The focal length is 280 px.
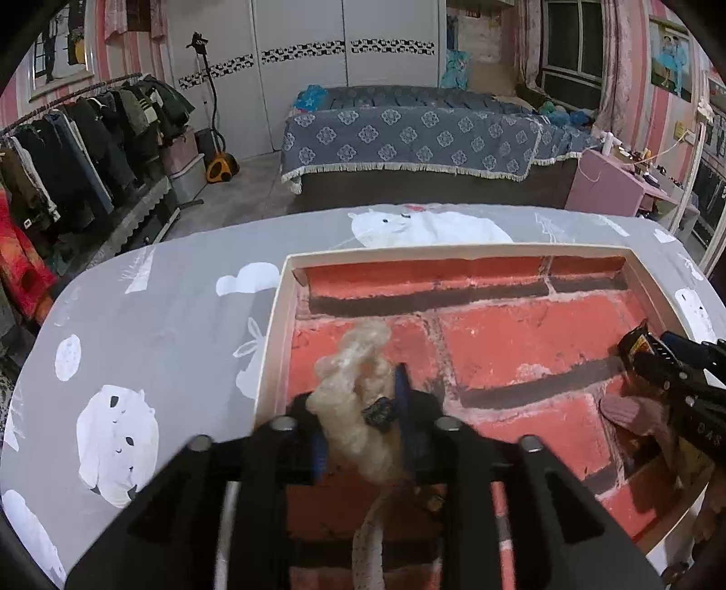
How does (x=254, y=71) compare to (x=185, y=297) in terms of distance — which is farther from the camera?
(x=254, y=71)

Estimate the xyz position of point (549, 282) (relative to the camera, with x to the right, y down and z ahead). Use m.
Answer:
(0.161, -0.014, 0.203)

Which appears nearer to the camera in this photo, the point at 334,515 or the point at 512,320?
the point at 334,515

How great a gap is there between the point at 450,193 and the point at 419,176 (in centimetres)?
19.3

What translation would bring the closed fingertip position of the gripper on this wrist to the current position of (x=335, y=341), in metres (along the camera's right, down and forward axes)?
(-0.018, -0.007, 0.048)

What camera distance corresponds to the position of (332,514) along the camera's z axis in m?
0.11

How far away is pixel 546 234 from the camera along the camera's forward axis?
0.25 metres

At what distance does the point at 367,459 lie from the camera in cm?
9.0

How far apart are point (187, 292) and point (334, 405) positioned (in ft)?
0.65

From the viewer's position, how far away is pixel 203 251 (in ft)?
0.84

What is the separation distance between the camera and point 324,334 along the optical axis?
18.3cm

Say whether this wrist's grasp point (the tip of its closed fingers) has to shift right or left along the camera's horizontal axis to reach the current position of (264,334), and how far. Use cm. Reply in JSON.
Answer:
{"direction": "left", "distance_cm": 6.8}

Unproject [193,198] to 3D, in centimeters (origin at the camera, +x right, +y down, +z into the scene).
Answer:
(-158.6, -93.3, 214.9)

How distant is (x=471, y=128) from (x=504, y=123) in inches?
7.62

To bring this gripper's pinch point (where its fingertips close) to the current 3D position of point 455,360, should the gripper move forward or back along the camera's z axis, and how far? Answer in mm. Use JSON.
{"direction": "forward", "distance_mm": 33}

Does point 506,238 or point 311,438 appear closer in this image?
point 311,438

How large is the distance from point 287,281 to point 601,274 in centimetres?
29.1

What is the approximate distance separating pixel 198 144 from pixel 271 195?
1.25 m

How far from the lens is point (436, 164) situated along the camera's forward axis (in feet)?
3.88

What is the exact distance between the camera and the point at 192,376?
16.0 cm

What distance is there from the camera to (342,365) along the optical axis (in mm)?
106

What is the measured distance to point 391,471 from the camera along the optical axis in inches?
3.48

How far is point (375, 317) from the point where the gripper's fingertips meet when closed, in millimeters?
63

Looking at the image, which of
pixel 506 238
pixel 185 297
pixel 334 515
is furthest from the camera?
pixel 506 238

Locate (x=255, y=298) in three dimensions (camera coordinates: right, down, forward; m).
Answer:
(-0.085, 0.001, 0.208)

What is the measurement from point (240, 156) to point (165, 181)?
1238 mm

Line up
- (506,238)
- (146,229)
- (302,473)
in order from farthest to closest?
(146,229) → (506,238) → (302,473)
